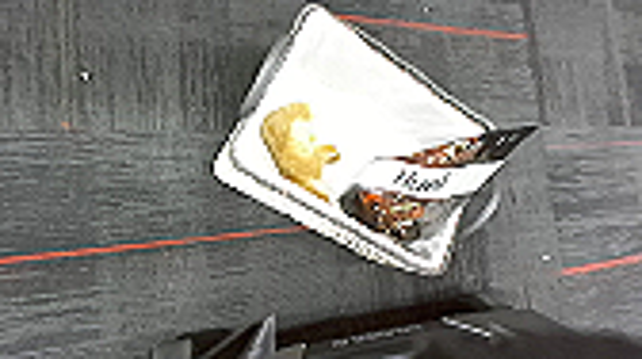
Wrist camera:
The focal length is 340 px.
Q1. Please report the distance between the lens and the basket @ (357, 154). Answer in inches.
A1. 26.7

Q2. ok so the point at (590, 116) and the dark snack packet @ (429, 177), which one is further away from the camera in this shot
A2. point at (590, 116)

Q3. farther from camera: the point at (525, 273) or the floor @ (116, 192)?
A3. point at (525, 273)

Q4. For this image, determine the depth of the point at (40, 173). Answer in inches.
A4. 20.4

